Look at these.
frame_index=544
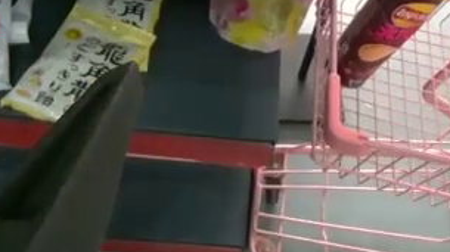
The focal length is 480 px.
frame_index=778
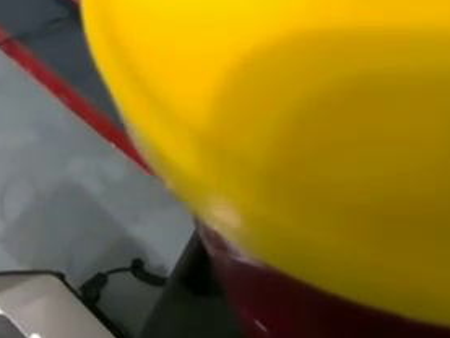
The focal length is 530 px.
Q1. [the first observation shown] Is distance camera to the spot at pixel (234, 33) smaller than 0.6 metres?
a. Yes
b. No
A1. b. No

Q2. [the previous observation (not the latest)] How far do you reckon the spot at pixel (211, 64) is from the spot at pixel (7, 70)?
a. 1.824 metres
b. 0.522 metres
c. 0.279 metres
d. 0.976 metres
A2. c. 0.279 metres

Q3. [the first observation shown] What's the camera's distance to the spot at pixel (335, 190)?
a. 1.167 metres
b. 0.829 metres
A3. a. 1.167 metres

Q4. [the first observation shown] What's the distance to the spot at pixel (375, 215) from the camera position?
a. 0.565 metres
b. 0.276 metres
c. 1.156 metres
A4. c. 1.156 metres

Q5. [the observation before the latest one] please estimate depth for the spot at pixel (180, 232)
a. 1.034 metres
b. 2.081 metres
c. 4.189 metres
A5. a. 1.034 metres

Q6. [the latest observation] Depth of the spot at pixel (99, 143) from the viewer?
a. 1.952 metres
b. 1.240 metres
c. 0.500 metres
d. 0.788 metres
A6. b. 1.240 metres

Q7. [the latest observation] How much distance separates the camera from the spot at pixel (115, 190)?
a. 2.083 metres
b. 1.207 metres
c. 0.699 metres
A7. b. 1.207 metres

